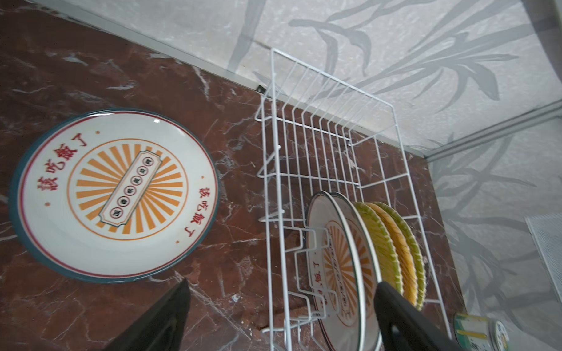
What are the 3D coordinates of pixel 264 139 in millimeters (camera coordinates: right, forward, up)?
(-33, 409, 67)

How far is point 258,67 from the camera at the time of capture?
44.0cm

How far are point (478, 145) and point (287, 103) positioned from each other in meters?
0.72

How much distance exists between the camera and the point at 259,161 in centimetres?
39.3

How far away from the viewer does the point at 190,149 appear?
310mm

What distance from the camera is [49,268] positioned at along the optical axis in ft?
0.72

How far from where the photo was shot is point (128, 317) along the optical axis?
0.784 ft

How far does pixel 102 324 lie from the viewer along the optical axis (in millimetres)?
227

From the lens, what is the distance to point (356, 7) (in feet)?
1.12

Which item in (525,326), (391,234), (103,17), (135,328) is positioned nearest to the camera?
(135,328)

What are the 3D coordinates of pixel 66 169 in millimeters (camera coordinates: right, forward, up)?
(-244, 236, 7)

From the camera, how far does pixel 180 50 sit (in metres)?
0.39

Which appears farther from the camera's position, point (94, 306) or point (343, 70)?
point (343, 70)

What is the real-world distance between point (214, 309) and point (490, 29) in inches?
25.81

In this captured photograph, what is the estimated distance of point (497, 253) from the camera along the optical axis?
2.119 feet

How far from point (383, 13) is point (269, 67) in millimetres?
223

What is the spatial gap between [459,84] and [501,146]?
348mm

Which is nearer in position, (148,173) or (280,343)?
(148,173)

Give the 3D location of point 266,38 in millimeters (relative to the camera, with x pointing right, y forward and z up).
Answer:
(-26, 383, 237)

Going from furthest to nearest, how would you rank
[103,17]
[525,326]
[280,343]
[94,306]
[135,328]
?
[525,326] > [103,17] > [280,343] > [94,306] > [135,328]

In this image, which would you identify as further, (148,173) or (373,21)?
(373,21)

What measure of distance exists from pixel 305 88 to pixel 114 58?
0.36m

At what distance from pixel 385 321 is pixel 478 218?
2.881 ft
